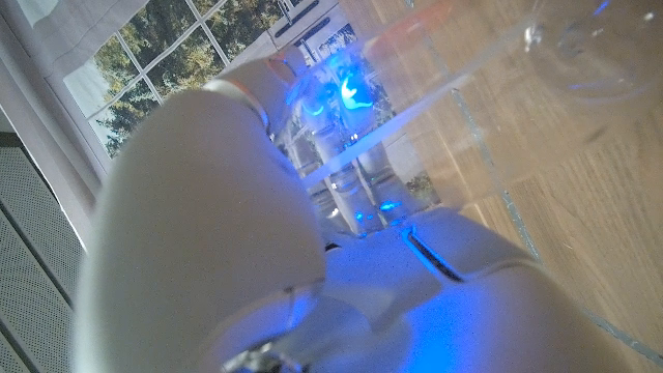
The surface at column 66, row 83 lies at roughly 24 in from the camera.
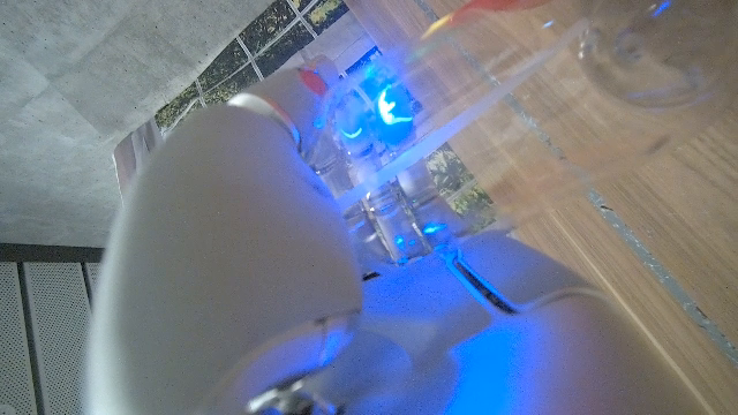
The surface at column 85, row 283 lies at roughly 47 in from the camera.
